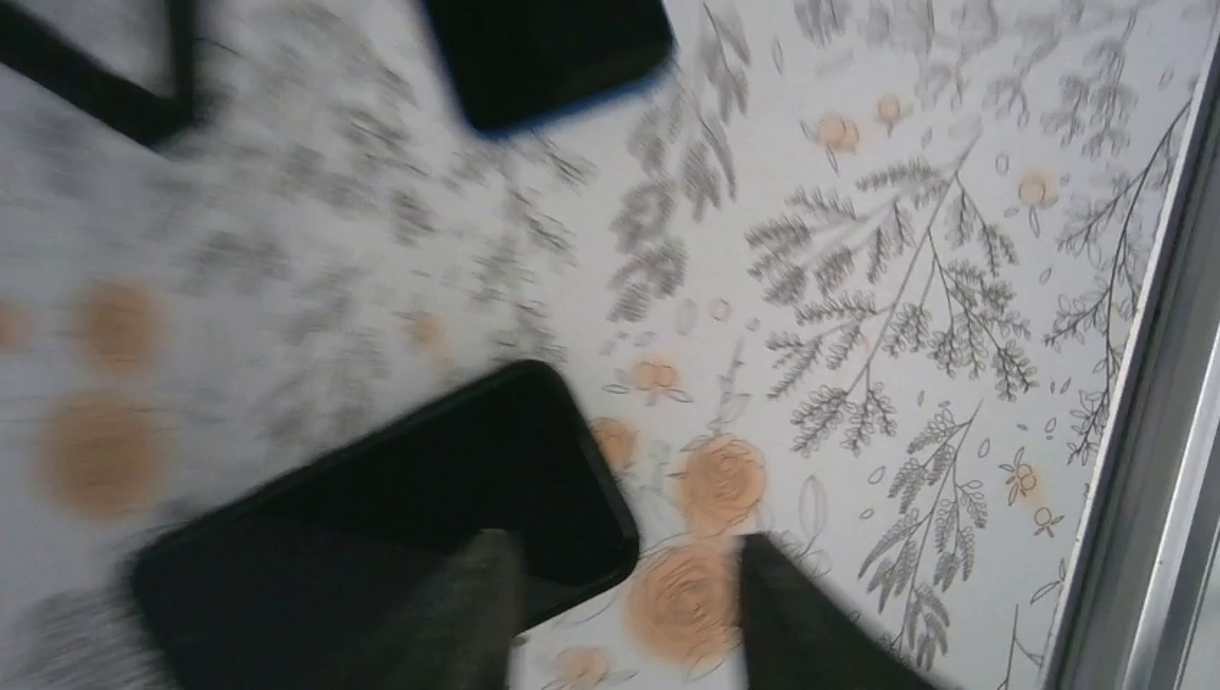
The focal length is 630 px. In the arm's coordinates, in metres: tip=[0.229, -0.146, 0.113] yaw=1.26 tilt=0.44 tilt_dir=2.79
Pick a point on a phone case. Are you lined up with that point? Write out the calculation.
Phone case: at (390, 532)
Spot straight below the gripper: (618, 450)
Gap right in the picture ≈ -0.070 m
Gap up in the picture ≈ -0.023 m
Picture right, in the arm's axes = (cos(yaw), sin(yaw)) = (cos(1.26), sin(1.26)) = (0.306, 0.952)
Picture up, in the arm's axes = (-sin(yaw), cos(yaw)) = (-0.952, 0.306)
Move = gap right * picture right + gap up * picture up = -0.070 * (0.306, 0.952) + (-0.023) * (-0.952, 0.306) = (0.000, -0.074) m
New position = tip + move = (0.229, -0.146) + (0.000, -0.074) = (0.229, -0.220) m
Length of the move = sqrt(0.000^2 + (-0.074)^2) = 0.074 m
Lined up (within 0.02 m)? 0.074 >= 0.02, so no
